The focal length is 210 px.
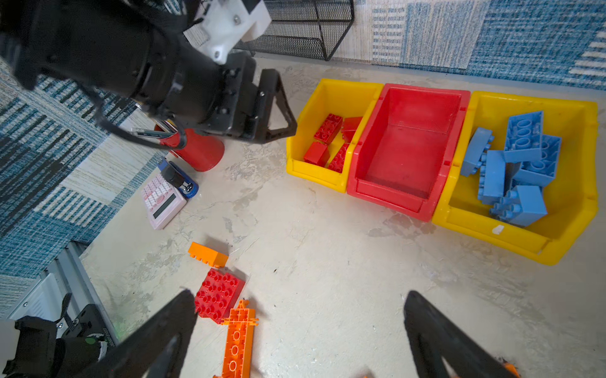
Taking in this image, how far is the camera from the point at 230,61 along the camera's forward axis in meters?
0.190

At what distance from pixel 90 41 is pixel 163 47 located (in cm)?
3.9

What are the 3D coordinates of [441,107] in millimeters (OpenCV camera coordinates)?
(224, -118, 334)

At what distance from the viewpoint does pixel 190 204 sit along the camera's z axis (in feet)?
1.579

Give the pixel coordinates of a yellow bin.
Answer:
[577,157]

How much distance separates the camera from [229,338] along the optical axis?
307 millimetres

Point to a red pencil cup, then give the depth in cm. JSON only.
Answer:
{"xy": [197, 150], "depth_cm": 46.9}

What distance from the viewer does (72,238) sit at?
0.552m

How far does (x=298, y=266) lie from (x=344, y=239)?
86mm

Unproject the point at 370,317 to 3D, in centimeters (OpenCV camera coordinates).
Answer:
(9.6, 16.3, 28.5)

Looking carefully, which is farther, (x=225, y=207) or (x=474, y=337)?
(x=225, y=207)

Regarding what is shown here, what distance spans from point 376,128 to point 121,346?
1.200ft

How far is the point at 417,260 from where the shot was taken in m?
0.299

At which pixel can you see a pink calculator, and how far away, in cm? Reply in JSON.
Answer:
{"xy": [162, 199], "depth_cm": 49.2}

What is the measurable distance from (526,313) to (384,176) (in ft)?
0.746

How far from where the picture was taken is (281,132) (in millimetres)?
236

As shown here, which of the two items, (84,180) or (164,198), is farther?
(84,180)

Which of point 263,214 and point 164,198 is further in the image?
point 164,198

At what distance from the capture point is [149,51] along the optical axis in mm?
141

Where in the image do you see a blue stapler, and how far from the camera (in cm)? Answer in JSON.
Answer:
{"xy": [178, 180], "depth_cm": 45.9}

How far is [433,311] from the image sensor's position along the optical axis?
0.261 ft
